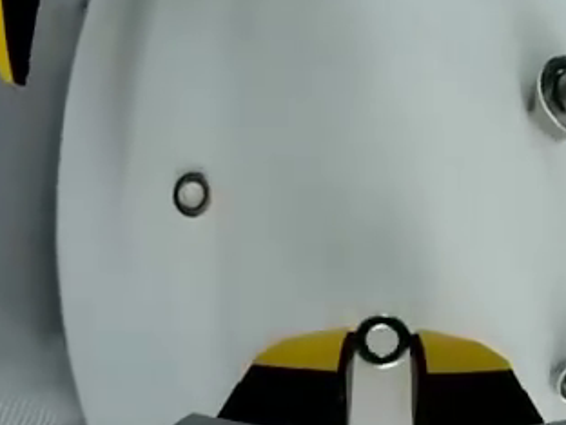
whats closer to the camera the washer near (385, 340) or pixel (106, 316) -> the washer near (385, 340)
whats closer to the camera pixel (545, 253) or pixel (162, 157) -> pixel (545, 253)
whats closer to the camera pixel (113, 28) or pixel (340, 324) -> pixel (340, 324)
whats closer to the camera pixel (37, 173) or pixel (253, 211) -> pixel (253, 211)
